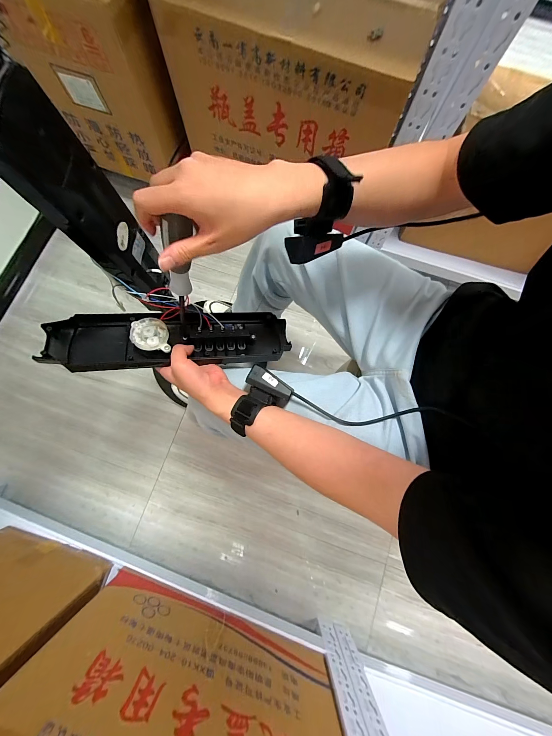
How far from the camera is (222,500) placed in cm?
91.1

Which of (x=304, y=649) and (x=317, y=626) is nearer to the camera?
(x=304, y=649)

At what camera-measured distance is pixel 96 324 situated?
0.420 m

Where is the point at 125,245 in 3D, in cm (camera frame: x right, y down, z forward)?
(-20.3, -16.4, 36.3)

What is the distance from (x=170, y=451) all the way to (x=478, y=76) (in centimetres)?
118.5

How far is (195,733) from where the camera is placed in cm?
42.5

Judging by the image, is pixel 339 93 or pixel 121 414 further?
pixel 121 414

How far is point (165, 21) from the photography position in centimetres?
61.6

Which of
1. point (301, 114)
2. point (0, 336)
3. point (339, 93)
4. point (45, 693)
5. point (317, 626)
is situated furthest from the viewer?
point (0, 336)

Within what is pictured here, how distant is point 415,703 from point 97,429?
1.217 meters

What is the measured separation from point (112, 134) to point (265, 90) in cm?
58.3

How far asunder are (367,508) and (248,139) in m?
0.970

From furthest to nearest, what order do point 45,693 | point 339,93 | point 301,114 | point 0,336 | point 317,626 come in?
point 0,336, point 317,626, point 301,114, point 339,93, point 45,693

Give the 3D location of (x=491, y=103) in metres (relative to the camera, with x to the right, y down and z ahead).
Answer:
(0.589, -0.722, 0.736)

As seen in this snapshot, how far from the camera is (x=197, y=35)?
0.604 m

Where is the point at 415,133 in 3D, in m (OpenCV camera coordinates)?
(0.320, -0.535, 0.616)

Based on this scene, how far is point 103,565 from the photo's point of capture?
71.7cm

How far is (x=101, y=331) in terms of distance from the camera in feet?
1.384

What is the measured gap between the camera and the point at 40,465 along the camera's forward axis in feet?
3.031

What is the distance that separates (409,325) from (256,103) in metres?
0.706

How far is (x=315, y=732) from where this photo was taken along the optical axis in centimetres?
50.9

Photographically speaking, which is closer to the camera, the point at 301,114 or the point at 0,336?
the point at 301,114

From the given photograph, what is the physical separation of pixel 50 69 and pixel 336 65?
0.842 metres
